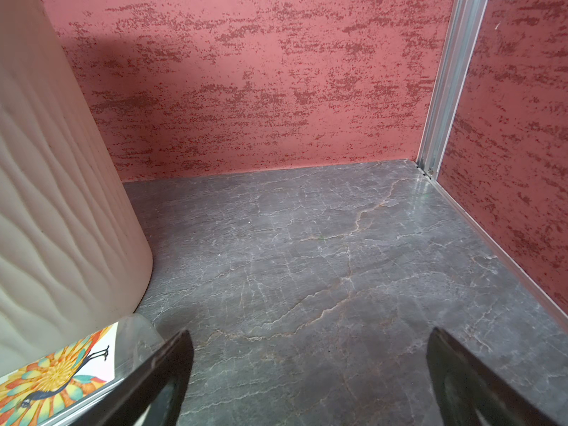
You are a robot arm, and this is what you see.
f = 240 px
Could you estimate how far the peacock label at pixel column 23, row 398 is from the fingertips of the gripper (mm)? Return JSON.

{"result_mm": 160}

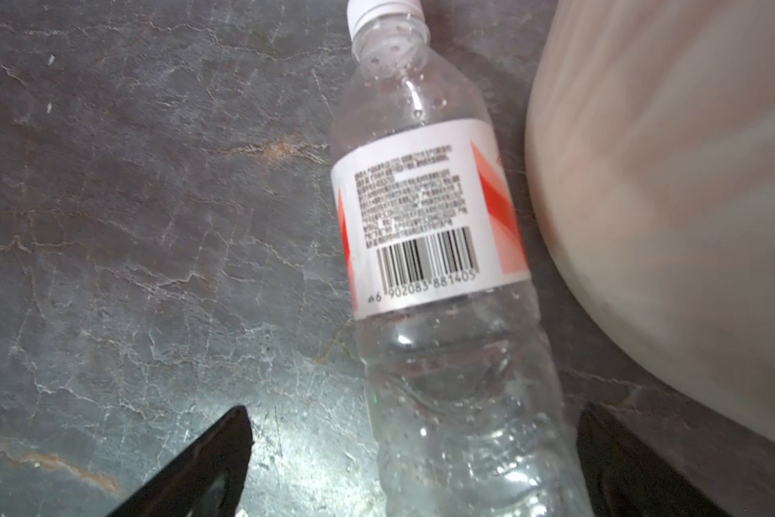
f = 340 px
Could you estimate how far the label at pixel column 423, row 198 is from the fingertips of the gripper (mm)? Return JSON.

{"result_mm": 61}

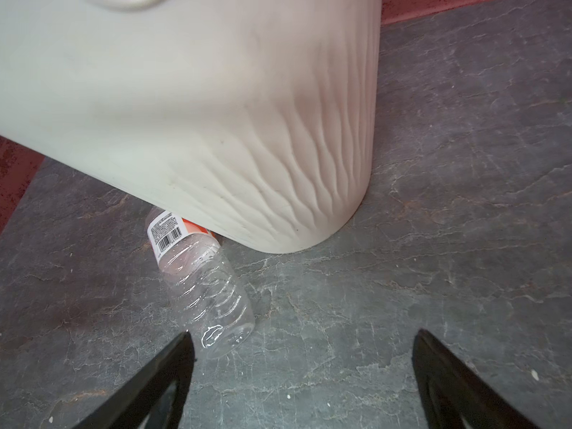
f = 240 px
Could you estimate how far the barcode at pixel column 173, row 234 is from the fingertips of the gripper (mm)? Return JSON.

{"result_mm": 221}

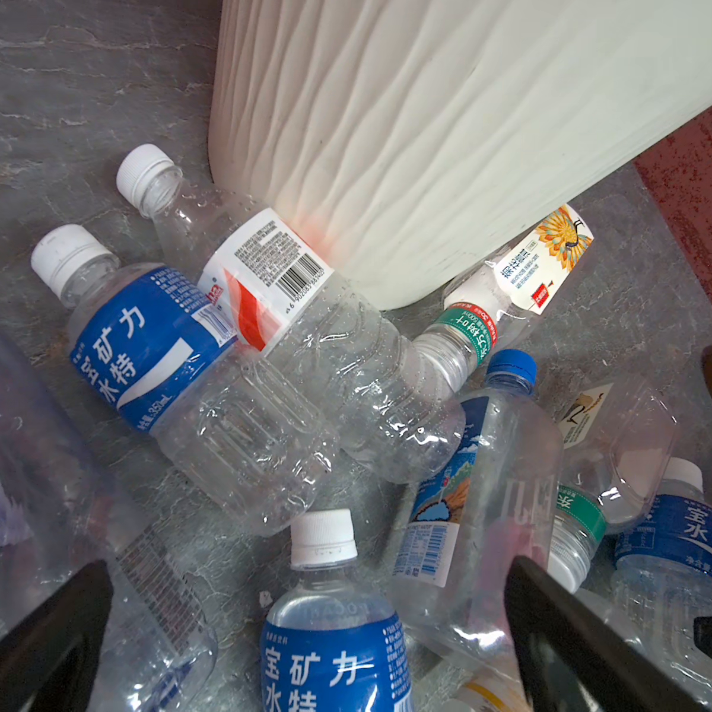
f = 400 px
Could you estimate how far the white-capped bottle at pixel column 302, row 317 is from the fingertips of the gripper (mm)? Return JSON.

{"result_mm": 125}

